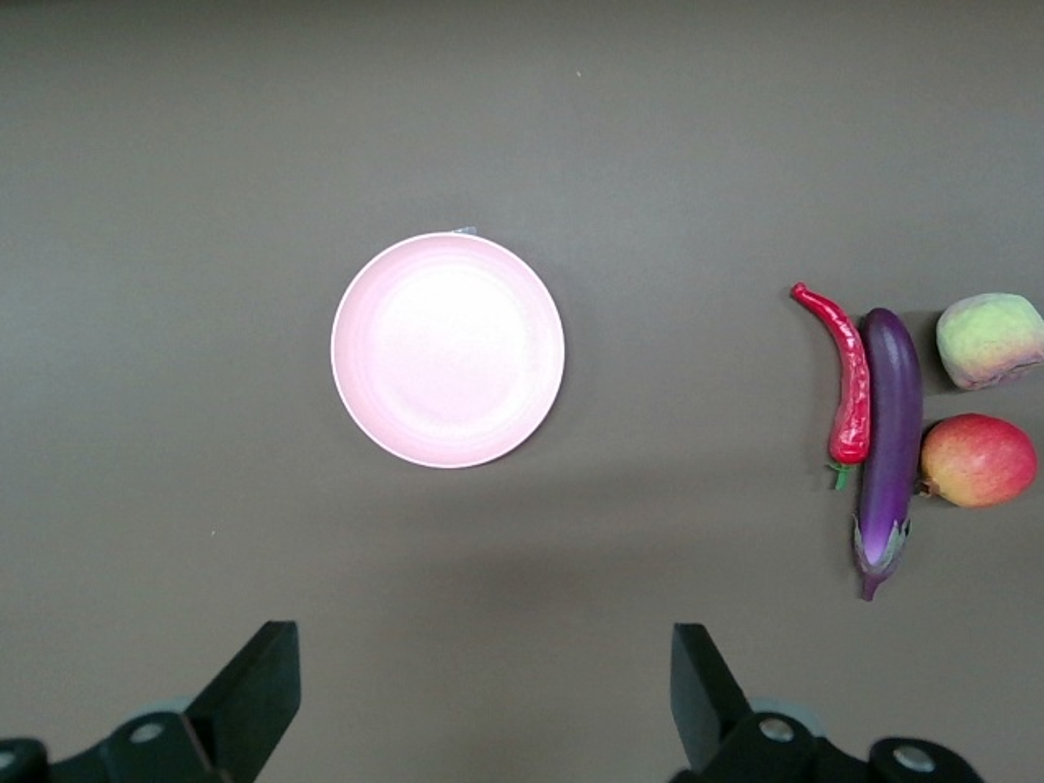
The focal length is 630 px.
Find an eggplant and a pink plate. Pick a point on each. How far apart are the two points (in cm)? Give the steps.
Eggplant: at (898, 390), depth ≈ 50.9 cm
Pink plate: at (447, 343), depth ≈ 54.7 cm
Offset across the image ≈ 37.1 cm
Depth offset = 54.7 − 50.9 = 3.8 cm
Distance = √(offset across the image² + depth offset²) = √(37.1² + 3.8²) = 37.3 cm
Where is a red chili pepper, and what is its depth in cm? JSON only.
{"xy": [850, 439], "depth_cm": 52.3}
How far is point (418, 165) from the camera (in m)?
0.544
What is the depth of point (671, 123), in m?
0.533
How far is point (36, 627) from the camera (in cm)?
59.2
